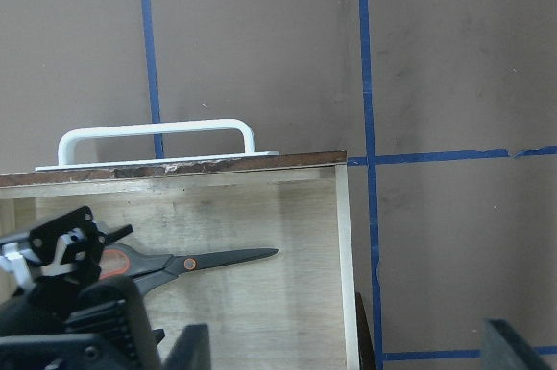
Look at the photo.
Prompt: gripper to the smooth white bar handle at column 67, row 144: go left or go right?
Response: left

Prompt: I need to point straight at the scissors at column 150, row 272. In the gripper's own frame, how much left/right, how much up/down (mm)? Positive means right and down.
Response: [-158, 60]

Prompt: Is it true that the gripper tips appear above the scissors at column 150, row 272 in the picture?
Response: no

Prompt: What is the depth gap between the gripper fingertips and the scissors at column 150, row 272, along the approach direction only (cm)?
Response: 24.2

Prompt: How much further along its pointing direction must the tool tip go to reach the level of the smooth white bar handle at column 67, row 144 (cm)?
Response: 22.9

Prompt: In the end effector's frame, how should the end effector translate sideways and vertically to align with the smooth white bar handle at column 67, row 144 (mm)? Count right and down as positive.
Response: [-221, -58]

